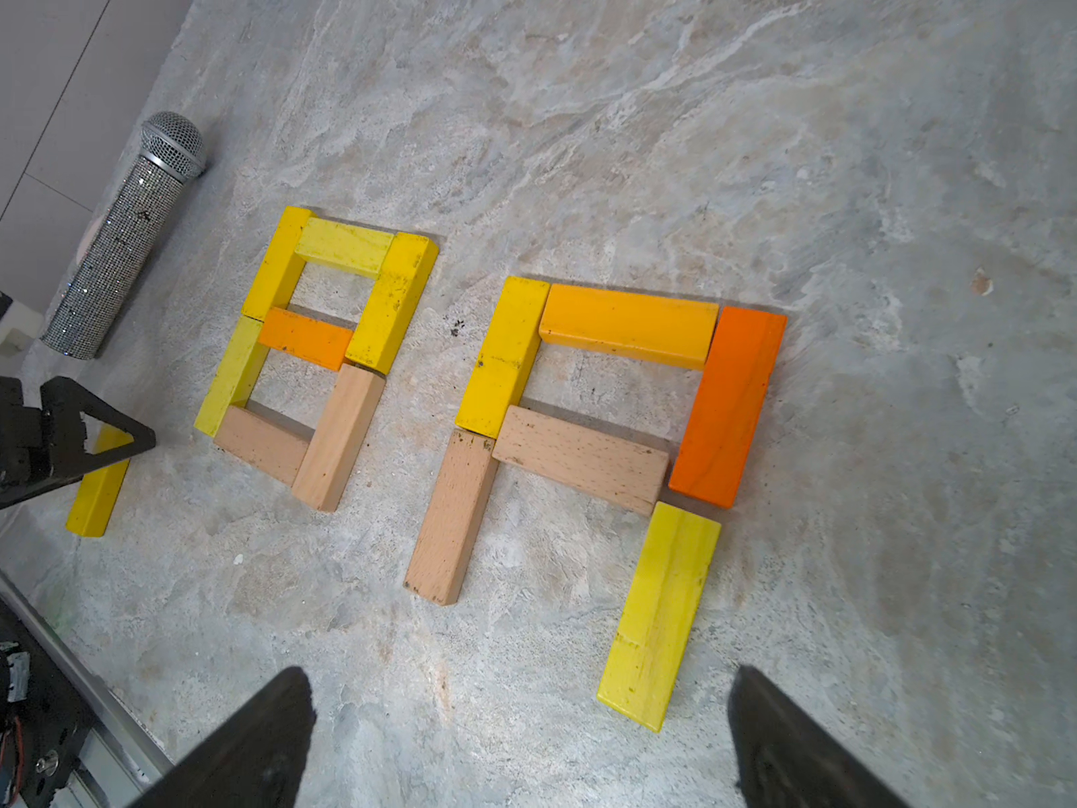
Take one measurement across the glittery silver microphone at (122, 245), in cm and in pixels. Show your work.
Real size ≈ 23.9 cm
Edge pixels: (67, 355), (187, 118)
Size in the image = √((187 - 67)² + (355 - 118)²) = 266 px
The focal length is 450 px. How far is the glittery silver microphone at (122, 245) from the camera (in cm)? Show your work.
Depth = focal length × real size / size in the image = 450 × 23.9 / 266 = 40.4 cm
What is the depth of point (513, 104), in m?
0.332
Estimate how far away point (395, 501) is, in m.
0.290
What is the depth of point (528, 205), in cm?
30.7
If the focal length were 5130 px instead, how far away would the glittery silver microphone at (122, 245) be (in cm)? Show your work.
Depth = focal length × real size / size in the image = 5130 × 23.9 / 266 = 460.9 cm
